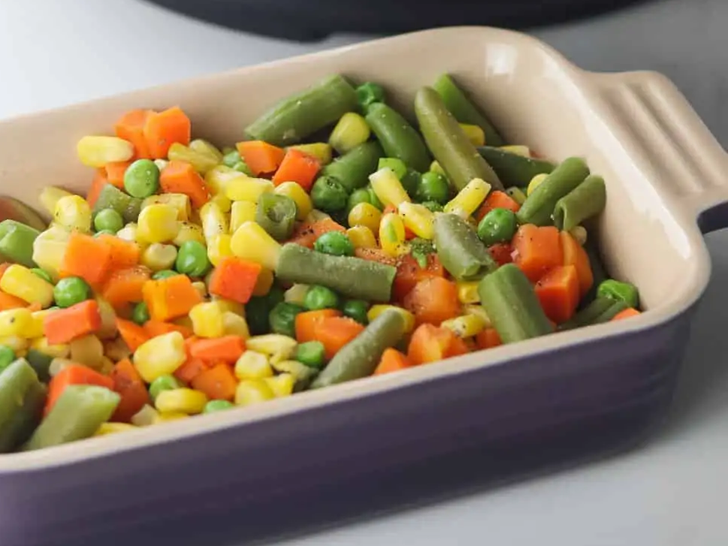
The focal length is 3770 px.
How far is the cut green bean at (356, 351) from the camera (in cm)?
87.6
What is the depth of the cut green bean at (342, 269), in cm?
90.2
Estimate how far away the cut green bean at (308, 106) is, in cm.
95.1
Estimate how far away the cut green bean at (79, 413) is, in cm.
85.7
